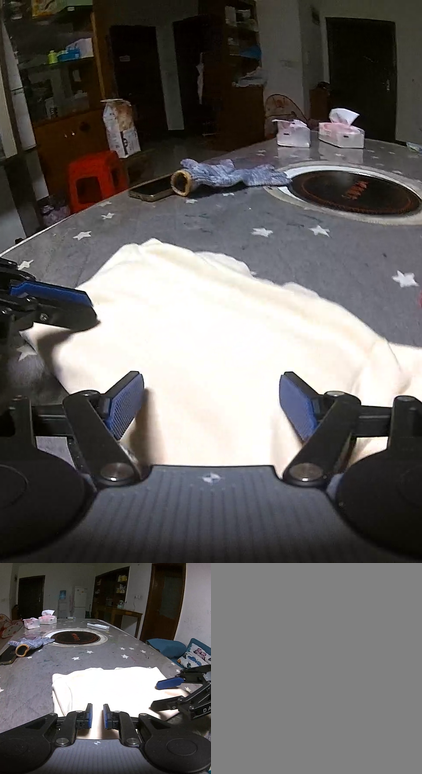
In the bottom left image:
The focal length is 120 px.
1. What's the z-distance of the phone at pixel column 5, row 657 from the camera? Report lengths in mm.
287 millimeters
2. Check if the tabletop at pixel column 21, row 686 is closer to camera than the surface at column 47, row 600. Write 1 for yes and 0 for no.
1
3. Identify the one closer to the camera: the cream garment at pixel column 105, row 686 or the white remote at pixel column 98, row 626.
the cream garment
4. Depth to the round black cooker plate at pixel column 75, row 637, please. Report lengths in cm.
54.0 centimeters
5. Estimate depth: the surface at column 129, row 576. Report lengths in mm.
2438 millimeters
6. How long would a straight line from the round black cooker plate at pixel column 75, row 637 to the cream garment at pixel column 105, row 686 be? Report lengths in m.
0.394 meters
